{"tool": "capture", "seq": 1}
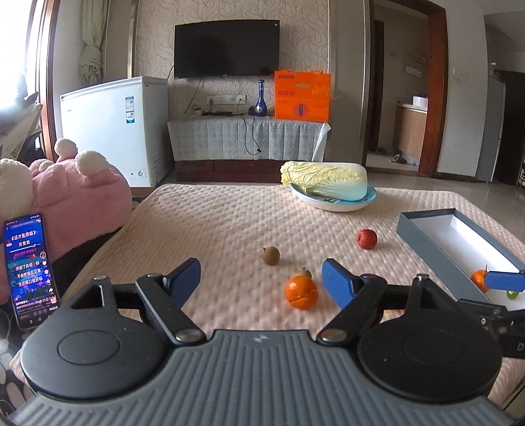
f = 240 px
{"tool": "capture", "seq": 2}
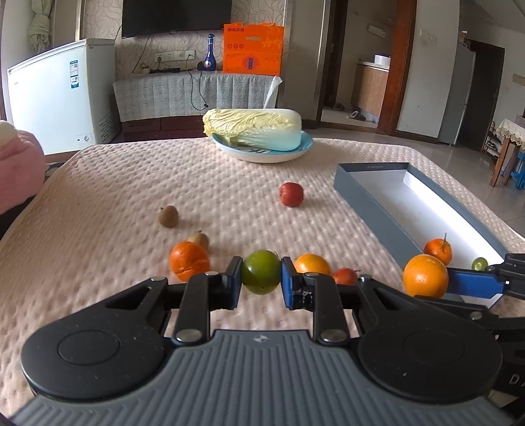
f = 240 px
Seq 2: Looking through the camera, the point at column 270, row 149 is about 48.1 cm away.
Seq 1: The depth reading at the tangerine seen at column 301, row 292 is 25.6 cm.
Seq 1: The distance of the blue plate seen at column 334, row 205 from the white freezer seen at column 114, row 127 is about 168.6 cm.
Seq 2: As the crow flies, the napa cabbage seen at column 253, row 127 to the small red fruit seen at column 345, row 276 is 32.9 cm.
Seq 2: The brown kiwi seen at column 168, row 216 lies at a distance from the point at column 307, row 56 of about 211.6 cm.
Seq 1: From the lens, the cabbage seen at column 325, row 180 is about 51.6 cm away.
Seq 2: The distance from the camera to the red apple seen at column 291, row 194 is 32.5 cm.
